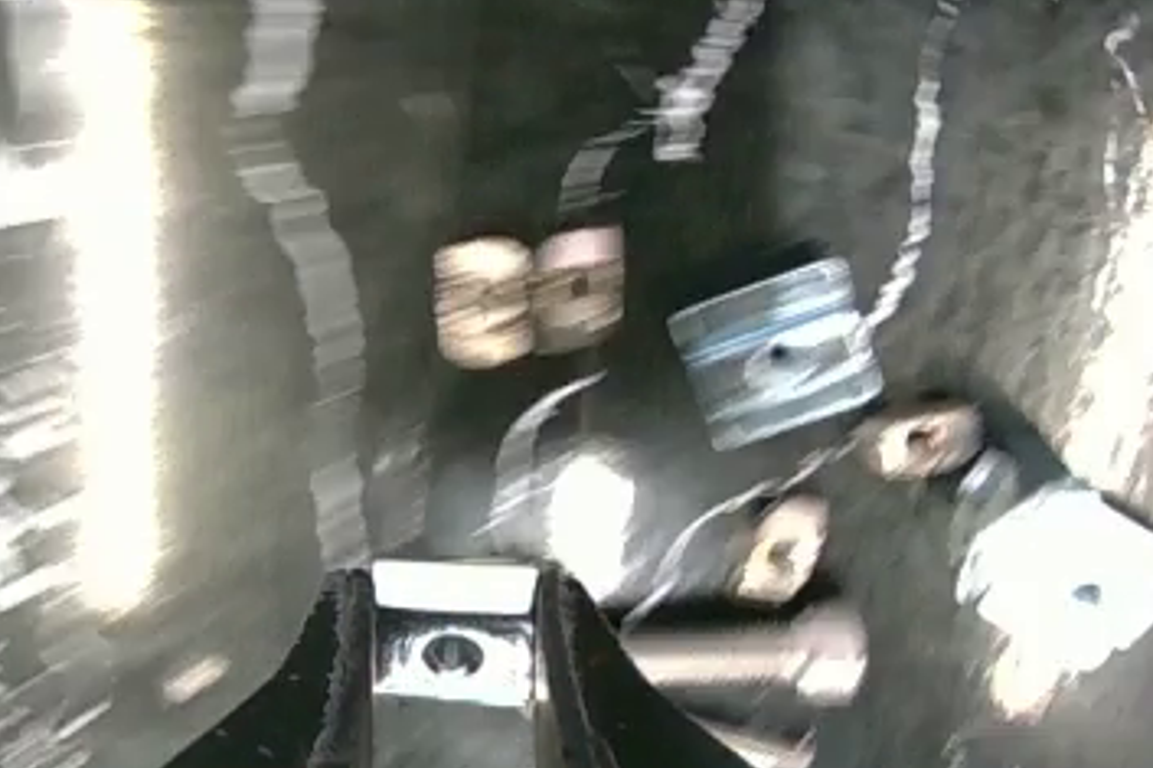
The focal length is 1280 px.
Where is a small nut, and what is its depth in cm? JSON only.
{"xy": [932, 439], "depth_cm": 16.5}
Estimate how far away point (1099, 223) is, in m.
0.155
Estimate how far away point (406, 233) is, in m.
0.161
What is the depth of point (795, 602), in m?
0.179
